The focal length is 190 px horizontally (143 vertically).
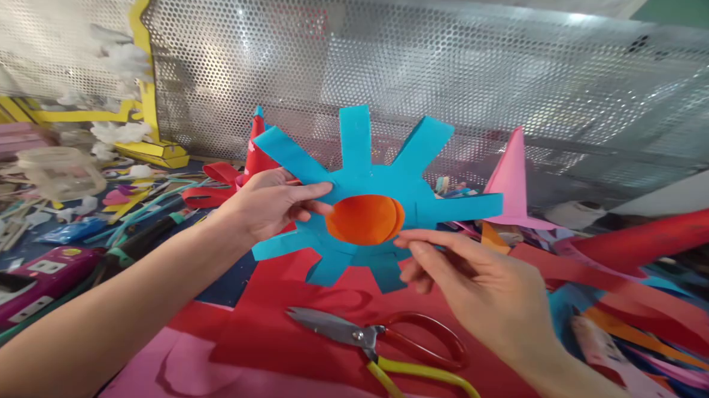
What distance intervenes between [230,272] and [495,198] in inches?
14.39

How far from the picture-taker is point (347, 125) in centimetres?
19.1

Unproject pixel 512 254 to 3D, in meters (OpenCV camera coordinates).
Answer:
(0.285, 0.135, 0.430)

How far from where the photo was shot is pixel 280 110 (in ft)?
1.433

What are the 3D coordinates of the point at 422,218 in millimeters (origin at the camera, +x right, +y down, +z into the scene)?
(69, 28, 223)

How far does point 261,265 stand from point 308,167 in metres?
0.223

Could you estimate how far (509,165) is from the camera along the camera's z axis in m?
0.499

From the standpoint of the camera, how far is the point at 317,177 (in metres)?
0.201

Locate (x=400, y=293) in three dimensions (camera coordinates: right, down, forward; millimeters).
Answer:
(63, 186, 310)

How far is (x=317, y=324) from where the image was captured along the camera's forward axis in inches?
8.99

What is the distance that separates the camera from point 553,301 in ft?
1.229

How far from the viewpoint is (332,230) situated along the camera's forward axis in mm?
253

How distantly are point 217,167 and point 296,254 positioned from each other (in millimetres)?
346

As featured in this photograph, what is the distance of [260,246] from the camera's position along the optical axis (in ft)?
0.730

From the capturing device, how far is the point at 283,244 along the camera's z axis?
221mm
